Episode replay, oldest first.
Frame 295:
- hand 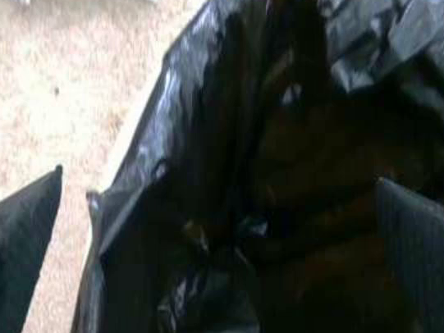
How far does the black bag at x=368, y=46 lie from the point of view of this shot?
202 millimetres or so.
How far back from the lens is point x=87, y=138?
428 millimetres from the camera.
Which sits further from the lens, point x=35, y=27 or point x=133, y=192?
Point x=35, y=27 is the farther one.
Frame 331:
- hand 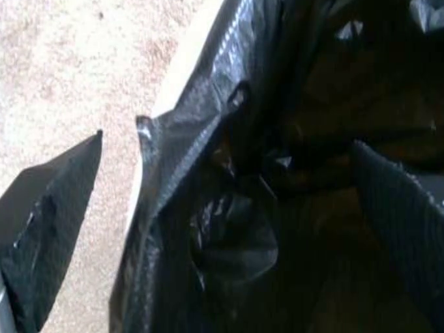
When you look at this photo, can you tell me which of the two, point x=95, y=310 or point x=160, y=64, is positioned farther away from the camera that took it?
point x=160, y=64
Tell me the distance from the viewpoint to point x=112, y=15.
It's 368 millimetres away.
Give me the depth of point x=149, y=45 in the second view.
It's 376 millimetres away.
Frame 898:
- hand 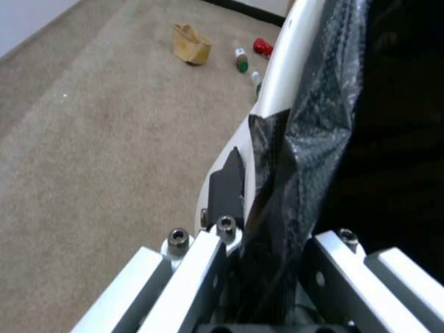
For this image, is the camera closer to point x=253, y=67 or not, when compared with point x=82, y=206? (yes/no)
no
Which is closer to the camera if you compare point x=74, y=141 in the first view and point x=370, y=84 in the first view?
I'd say point x=370, y=84 in the first view.
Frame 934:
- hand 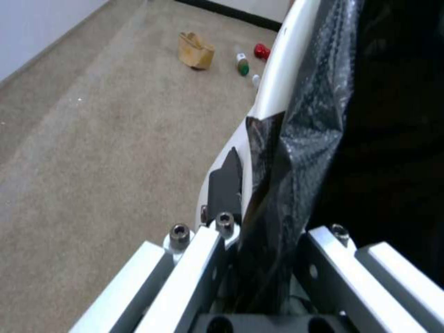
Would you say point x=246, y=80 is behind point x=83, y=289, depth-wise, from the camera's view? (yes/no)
yes
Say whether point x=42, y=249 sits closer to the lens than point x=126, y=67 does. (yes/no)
yes
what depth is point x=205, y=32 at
That's 1260 millimetres.
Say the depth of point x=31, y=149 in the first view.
It's roughly 409 millimetres from the lens.
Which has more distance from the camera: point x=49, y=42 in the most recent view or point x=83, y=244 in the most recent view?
It's point x=49, y=42 in the most recent view.
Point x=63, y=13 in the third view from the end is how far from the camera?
I'd estimate 352 millimetres.
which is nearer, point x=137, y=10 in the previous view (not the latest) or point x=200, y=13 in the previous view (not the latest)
It looks like point x=137, y=10 in the previous view (not the latest) is nearer.
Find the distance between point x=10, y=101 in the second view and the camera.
That's 327 millimetres.
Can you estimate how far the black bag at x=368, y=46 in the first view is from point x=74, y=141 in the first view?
321 millimetres or so.
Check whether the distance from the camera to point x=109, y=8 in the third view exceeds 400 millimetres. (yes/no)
yes
